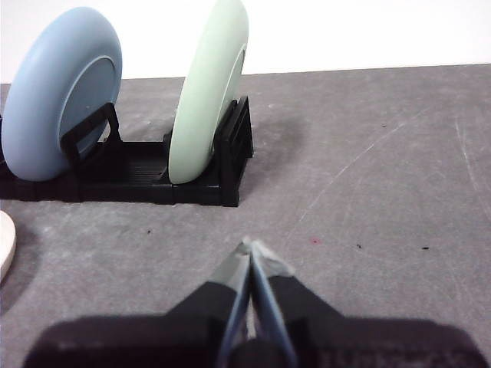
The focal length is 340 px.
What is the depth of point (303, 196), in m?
0.37
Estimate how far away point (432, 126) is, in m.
0.47
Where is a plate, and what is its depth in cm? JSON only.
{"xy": [69, 74], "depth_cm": 32.0}
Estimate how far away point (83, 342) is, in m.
0.05
